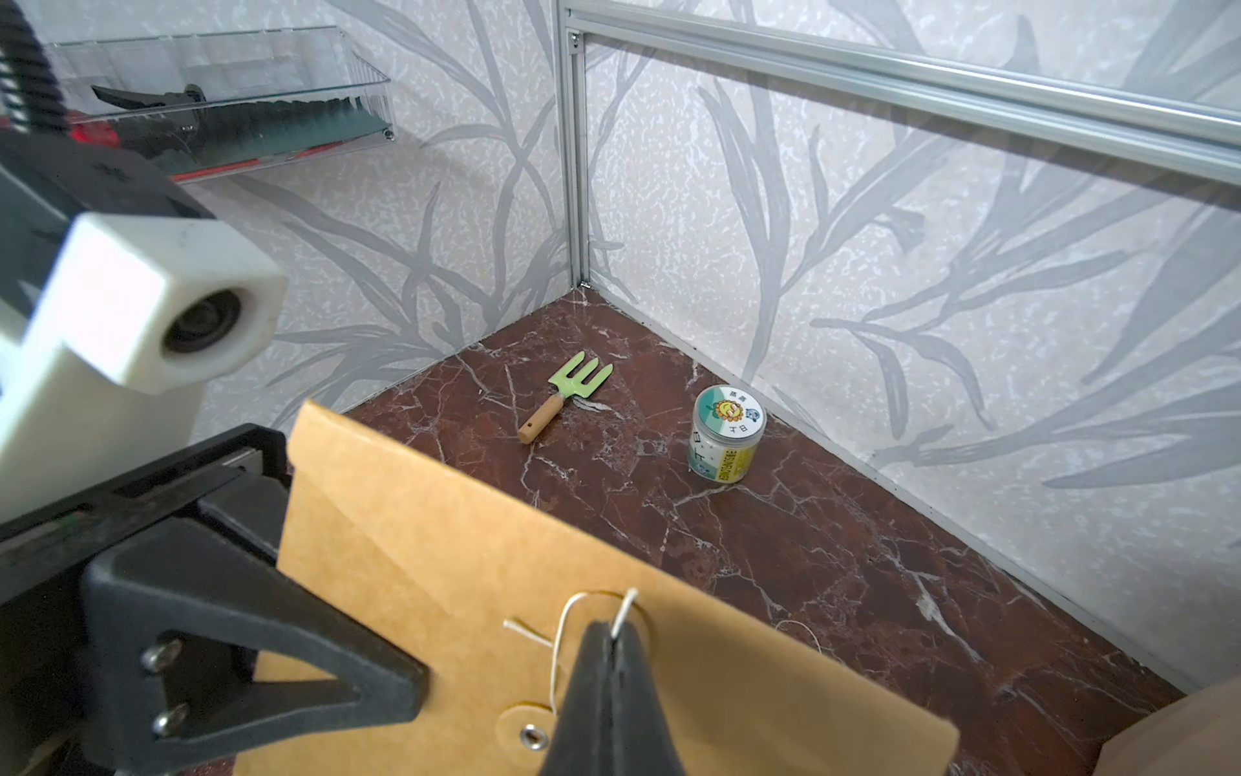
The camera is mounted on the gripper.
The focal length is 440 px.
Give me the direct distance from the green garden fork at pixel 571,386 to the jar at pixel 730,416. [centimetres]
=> Just about 24.4 centimetres.
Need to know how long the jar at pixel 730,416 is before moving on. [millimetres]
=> I'd say 110 millimetres.
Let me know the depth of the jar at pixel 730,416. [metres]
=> Somewhere near 0.514 metres.
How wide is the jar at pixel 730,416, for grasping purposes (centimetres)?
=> roughly 7.6 centimetres
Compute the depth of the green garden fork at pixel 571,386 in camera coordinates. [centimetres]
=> About 65.1 centimetres from the camera.
